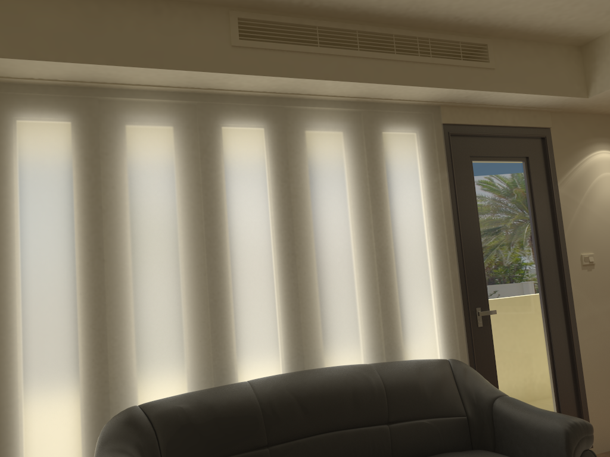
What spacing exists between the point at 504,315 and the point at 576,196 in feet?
3.80

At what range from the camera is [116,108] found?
2.98 meters

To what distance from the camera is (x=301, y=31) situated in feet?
10.3

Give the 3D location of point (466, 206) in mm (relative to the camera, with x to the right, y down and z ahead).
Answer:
(1158, -160, 3782)

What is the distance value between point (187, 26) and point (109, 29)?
41 cm

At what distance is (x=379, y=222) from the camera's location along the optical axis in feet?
11.4

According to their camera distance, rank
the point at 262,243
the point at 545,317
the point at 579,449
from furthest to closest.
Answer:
the point at 545,317 → the point at 262,243 → the point at 579,449

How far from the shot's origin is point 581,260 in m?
4.06

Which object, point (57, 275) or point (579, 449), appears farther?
point (57, 275)

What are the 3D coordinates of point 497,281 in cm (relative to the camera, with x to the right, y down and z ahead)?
(139, 39, 383)

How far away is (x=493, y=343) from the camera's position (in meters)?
3.73

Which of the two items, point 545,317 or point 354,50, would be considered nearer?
point 354,50

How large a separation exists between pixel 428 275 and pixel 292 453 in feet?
4.97

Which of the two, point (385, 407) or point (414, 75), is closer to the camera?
point (385, 407)

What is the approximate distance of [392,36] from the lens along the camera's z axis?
3.38 metres

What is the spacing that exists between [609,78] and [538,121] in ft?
1.77

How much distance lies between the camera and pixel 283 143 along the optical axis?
3307 millimetres

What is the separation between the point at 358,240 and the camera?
340 cm

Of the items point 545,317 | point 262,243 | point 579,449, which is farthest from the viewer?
point 545,317

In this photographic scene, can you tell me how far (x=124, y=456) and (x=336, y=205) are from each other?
1844mm

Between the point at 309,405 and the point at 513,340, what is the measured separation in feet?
6.05

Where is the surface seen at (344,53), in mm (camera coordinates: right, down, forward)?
(237, -1065, 3207)

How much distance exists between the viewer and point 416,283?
11.5 feet
